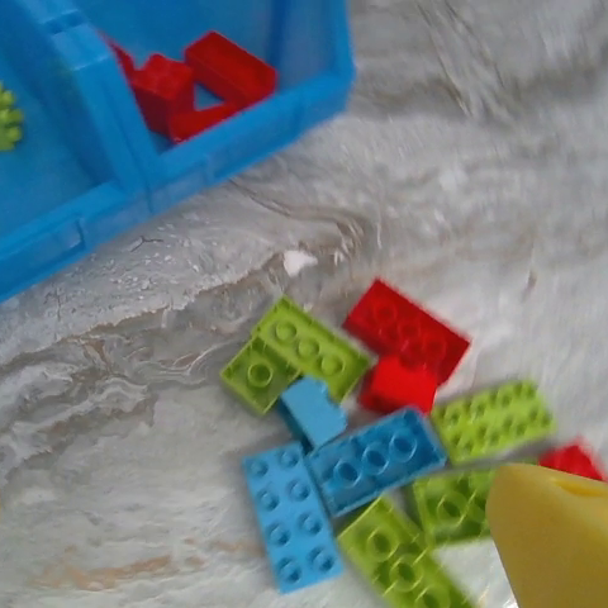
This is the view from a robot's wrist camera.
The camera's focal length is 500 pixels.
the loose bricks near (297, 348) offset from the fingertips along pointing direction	0.177m
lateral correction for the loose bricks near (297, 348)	right
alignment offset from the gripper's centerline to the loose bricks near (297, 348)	right 0.033m, down 0.073m
